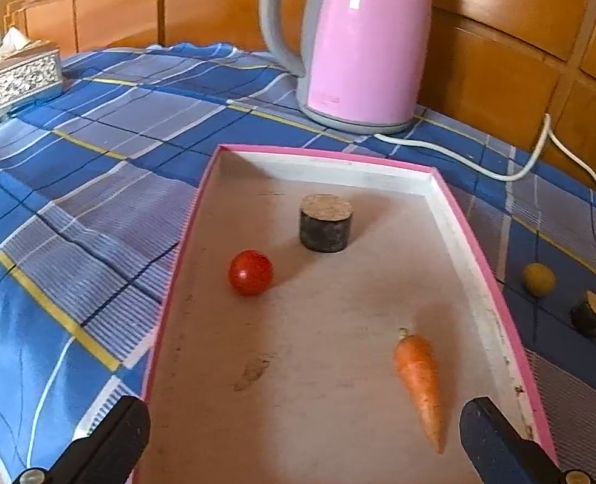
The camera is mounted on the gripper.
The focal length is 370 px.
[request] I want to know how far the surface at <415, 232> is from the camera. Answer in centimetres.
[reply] About 27.4 centimetres.
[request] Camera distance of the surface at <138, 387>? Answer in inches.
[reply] About 6.4 inches.
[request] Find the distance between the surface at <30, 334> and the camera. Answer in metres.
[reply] About 0.180 metres.
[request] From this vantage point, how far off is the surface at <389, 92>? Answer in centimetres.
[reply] About 37.2 centimetres.
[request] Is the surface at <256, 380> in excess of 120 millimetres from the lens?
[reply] Yep.
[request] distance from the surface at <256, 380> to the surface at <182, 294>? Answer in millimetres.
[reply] About 62 millimetres.
